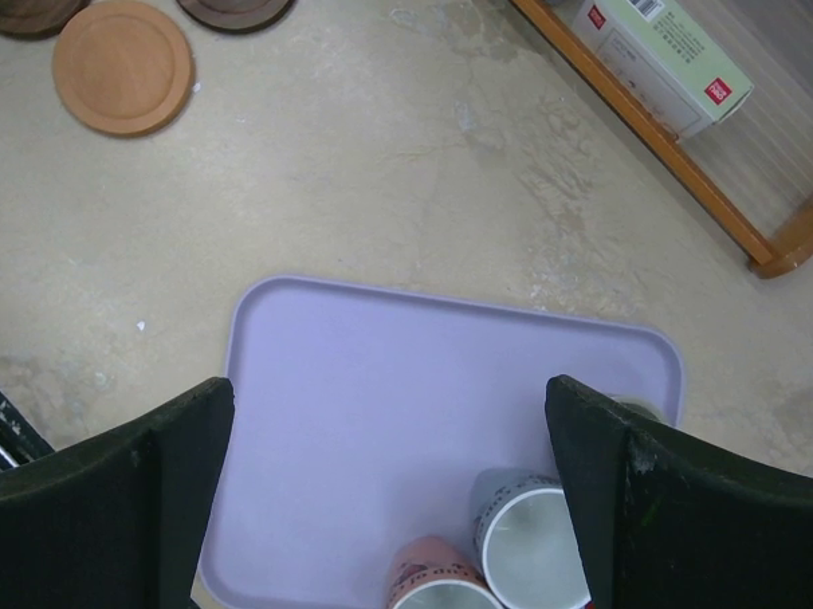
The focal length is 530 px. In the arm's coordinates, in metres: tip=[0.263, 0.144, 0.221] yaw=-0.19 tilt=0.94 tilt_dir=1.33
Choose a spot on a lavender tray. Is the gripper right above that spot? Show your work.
Lavender tray: at (378, 396)
Going straight down, the gripper lands at: (372, 365)
Error right in the picture ≈ 0.004 m
Error up in the picture ≈ -0.022 m
Picture right, in the arm's axes = (cos(yaw), sin(yaw)) = (cos(-0.19), sin(-0.19)) = (0.982, -0.189)
Picture up, in the arm's axes = (-sin(yaw), cos(yaw)) = (0.189, 0.982)
Move = error right * picture right + error up * picture up = 0.004 * (0.982, -0.189) + (-0.022) * (0.189, 0.982) = (0.000, -0.022) m
Target = tip + move = (0.263, 0.144) + (0.000, -0.022) = (0.263, 0.122) m
Length of the move = sqrt(0.000^2 + (-0.022)^2) = 0.022 m
Lined up (within 0.02 m)? 0.022 >= 0.02, so no
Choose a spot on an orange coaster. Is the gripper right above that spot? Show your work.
Orange coaster: at (122, 59)
Going straight down, the gripper lands at: (372, 365)
Error right in the picture ≈ -0.165 m
Error up in the picture ≈ 0.202 m
Picture right, in the arm's axes = (cos(yaw), sin(yaw)) = (cos(-0.19), sin(-0.19)) = (0.982, -0.189)
Picture up, in the arm's axes = (-sin(yaw), cos(yaw)) = (0.189, 0.982)
Move = error right * picture right + error up * picture up = -0.165 * (0.982, -0.189) + 0.202 * (0.189, 0.982) = (-0.124, 0.230) m
Target = tip + move = (0.263, 0.144) + (-0.124, 0.230) = (0.139, 0.374) m
Length of the move = sqrt((-0.124)^2 + 0.230^2) = 0.261 m
Lined up (within 0.02 m)? 0.261 >= 0.02, so no
